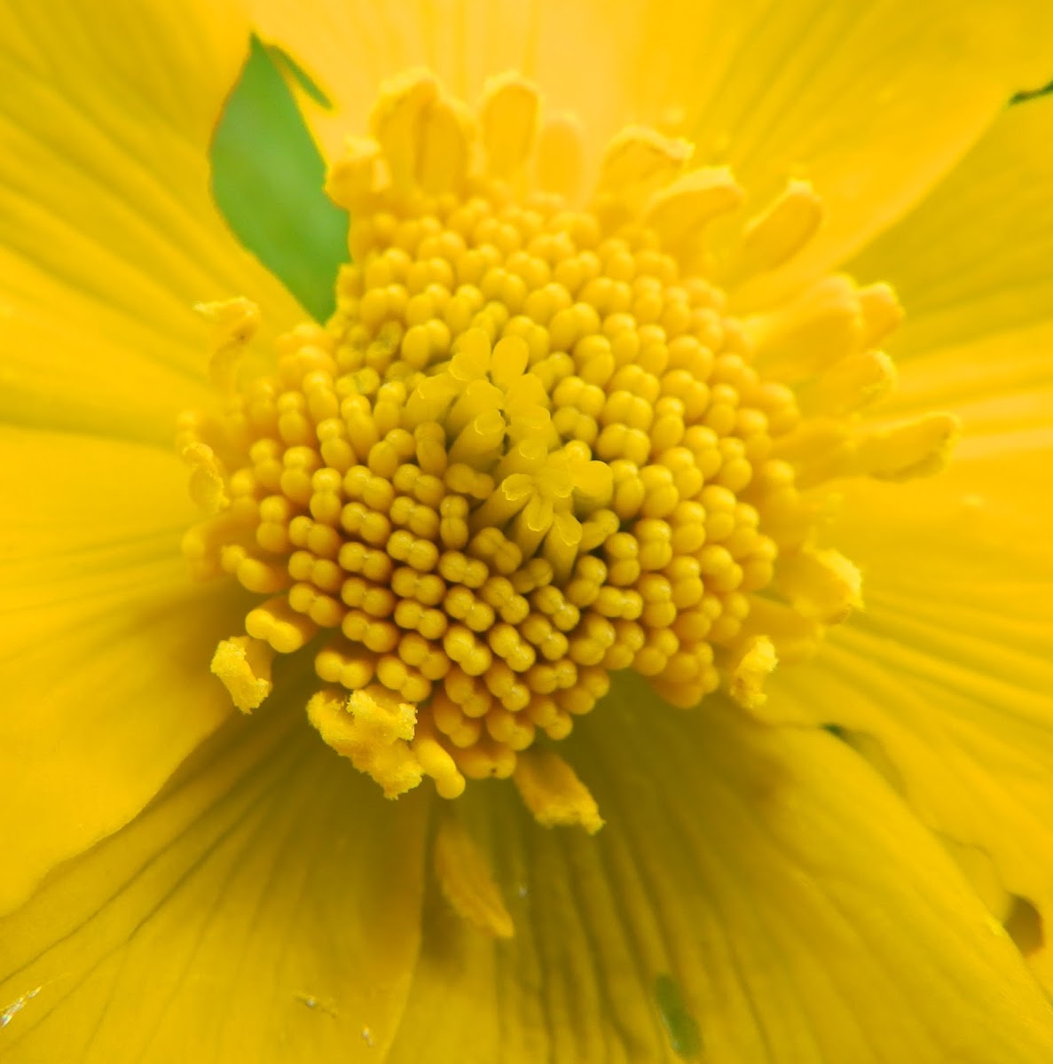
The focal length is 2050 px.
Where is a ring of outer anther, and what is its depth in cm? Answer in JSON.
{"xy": [536, 450], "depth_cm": 4.3}
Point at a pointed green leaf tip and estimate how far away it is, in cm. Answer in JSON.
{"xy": [278, 181], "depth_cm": 5.2}
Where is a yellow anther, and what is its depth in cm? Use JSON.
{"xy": [371, 734], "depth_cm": 4.2}
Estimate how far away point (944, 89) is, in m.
0.051
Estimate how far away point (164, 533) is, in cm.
4.6
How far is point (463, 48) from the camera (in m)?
0.052
